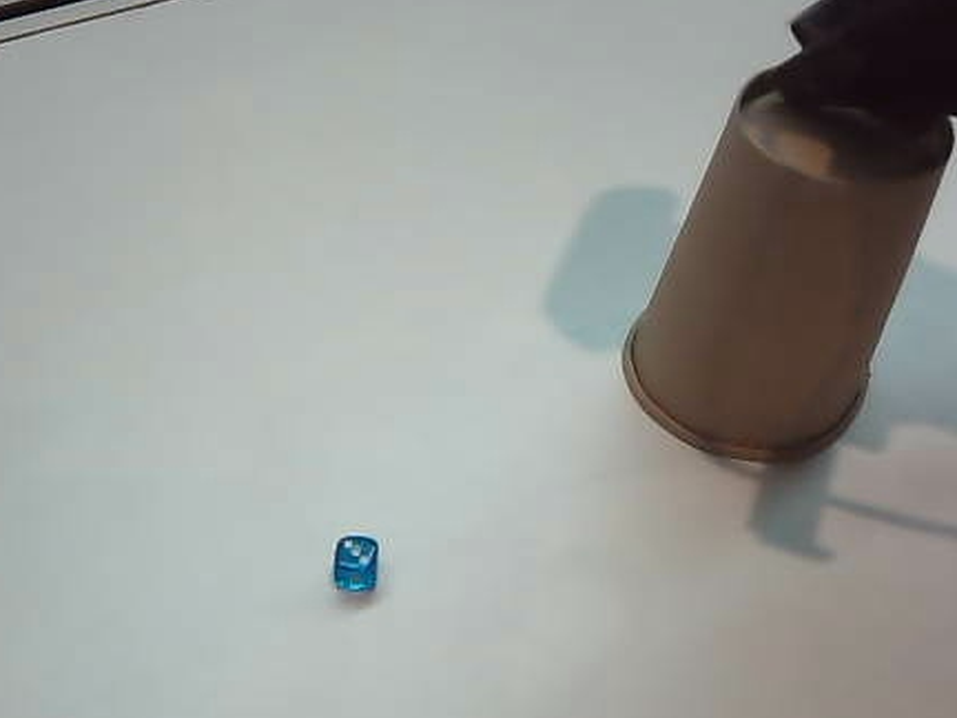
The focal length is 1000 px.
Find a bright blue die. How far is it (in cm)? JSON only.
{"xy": [355, 555], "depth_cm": 27.1}
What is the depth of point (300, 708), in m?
0.259
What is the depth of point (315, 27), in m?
0.449
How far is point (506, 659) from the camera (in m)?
0.267
